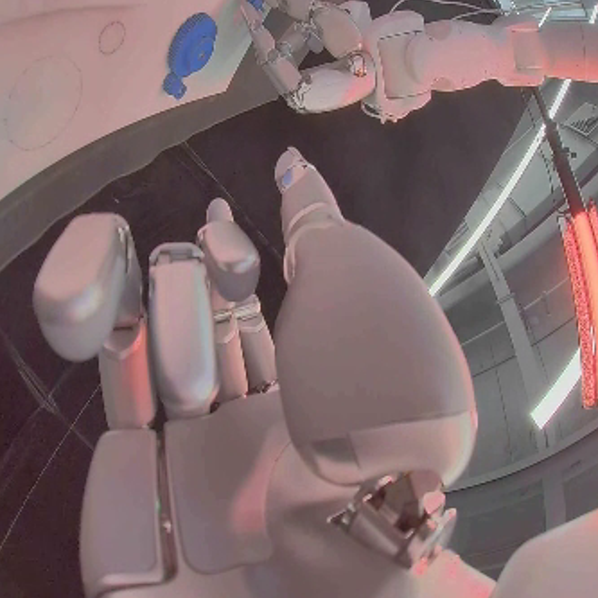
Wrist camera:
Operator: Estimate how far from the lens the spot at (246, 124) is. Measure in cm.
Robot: About 78.4 cm.
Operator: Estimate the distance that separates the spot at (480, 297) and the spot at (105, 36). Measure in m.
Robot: It comes to 3.156 m.
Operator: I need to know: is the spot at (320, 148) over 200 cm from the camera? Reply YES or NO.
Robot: NO
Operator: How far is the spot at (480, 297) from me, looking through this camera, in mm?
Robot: The spot at (480, 297) sits about 2342 mm away.
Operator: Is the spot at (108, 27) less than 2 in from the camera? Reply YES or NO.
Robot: NO
